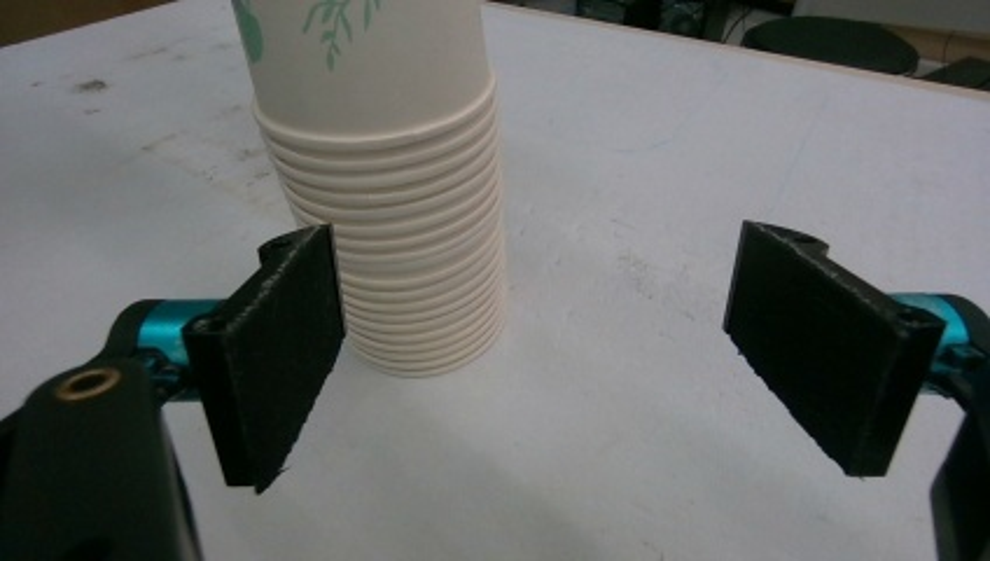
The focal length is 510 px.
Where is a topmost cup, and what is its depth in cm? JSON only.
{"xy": [370, 66], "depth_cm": 12.1}
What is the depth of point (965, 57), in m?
1.525
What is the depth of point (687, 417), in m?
0.178
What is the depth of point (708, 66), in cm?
39.4
